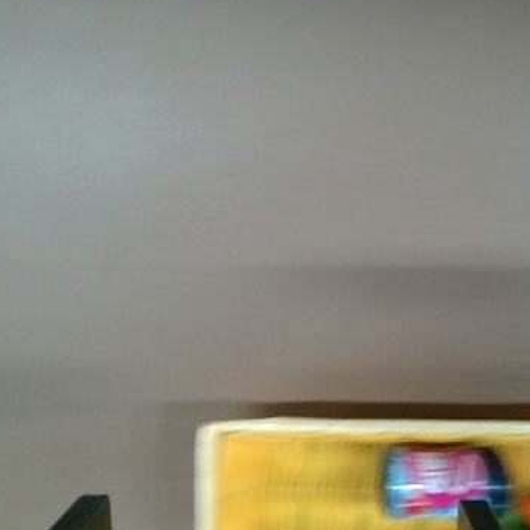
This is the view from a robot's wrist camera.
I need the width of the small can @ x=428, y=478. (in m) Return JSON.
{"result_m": 0.043}
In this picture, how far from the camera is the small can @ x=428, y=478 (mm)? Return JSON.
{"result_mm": 376}
